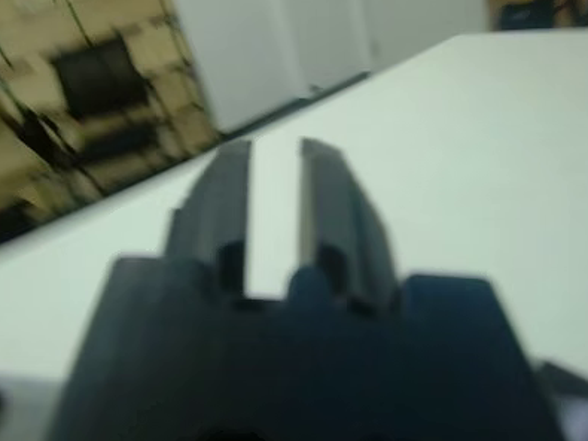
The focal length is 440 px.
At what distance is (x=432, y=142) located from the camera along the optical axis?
516mm

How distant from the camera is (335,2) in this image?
2756mm

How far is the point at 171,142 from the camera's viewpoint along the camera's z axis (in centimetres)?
240.2

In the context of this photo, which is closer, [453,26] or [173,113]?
[453,26]

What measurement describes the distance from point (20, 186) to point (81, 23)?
0.986 metres

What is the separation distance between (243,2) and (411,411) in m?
2.817

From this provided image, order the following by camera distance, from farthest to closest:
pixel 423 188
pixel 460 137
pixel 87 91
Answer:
pixel 87 91
pixel 460 137
pixel 423 188

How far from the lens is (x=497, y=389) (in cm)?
5.0

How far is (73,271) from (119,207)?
137 mm

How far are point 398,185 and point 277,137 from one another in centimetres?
26.2

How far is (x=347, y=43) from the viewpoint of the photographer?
2.900m

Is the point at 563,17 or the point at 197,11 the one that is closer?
the point at 563,17

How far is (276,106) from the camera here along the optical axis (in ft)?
9.359

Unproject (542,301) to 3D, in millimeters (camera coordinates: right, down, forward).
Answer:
(156, 50, 288)

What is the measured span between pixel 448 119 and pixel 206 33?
2280 mm

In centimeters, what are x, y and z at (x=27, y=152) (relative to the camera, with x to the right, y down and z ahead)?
(-145.2, -36.8, 230.8)

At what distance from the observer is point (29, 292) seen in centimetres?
44.9

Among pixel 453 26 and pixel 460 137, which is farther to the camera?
pixel 453 26

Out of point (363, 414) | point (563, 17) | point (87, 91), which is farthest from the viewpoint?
point (87, 91)

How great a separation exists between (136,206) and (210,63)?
2222 millimetres

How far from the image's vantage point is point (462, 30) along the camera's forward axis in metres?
2.394

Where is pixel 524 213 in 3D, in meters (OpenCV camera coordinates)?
(0.186, -0.006, 0.365)

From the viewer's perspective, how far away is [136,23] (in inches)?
97.85
